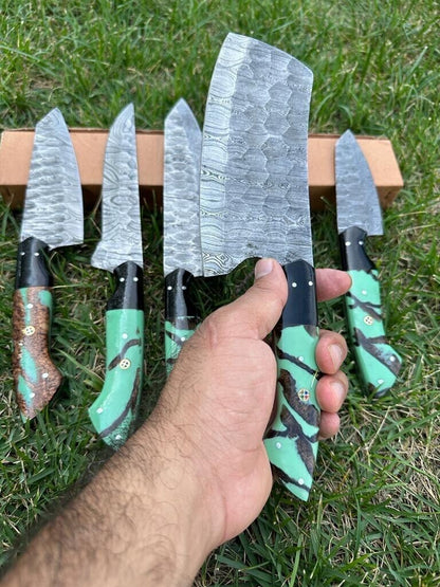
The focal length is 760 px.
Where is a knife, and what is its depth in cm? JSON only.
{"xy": [267, 221], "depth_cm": 47.0}
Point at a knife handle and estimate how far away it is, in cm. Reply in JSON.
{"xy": [296, 385], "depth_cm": 44.5}
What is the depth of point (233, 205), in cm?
47.0
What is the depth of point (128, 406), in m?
0.464
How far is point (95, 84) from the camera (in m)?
0.612
